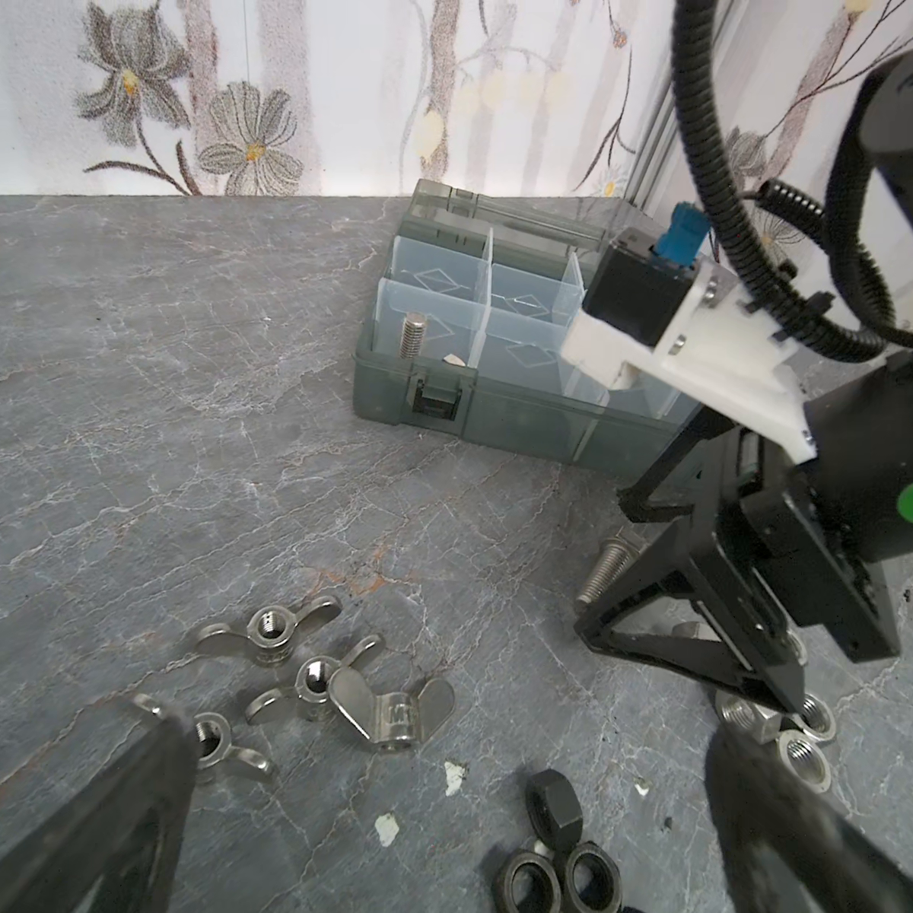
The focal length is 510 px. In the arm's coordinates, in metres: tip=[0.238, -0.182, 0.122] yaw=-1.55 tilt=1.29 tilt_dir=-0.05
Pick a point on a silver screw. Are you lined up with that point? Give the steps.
Silver screw: at (415, 321)
Going straight down, the gripper lands at: (368, 868)
Error right in the image: about -0.004 m
Error up in the image: about 0.252 m
Image right, in the arm's axes = (cos(yaw), sin(yaw)) = (cos(-1.55), sin(-1.55)) = (0.021, -1.000)
Image up, in the arm's axes = (-sin(yaw), cos(yaw)) = (1.000, 0.021)
Move = error right * image right + error up * image up = -0.004 * (0.021, -1.000) + 0.252 * (1.000, 0.021) = (0.252, 0.009) m
Target = tip + move = (0.238, -0.182) + (0.252, 0.009) = (0.490, -0.173) m
Length of the move = sqrt(0.252^2 + 0.009^2) = 0.252 m
Lined up (within 0.02 m)? 0.252 >= 0.02, so no
